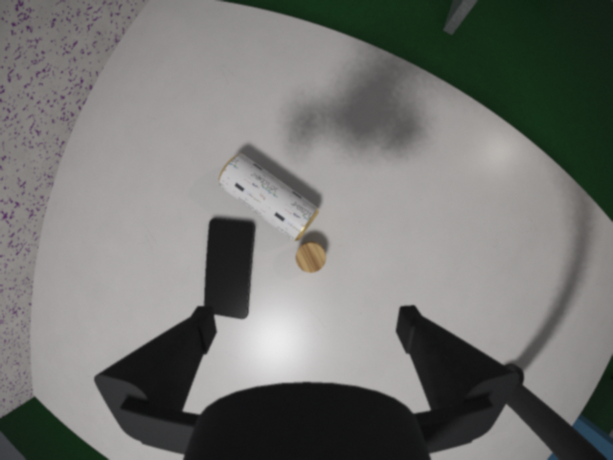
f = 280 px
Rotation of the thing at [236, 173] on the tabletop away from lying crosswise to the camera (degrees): 36
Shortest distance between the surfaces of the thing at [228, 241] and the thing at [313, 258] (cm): 6
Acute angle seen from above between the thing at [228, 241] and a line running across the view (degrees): 84
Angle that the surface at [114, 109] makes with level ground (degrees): 0
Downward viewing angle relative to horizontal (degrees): 88
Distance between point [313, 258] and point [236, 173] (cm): 15
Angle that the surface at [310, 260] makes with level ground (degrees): 0
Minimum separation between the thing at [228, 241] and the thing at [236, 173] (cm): 2
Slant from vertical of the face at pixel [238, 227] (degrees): 90
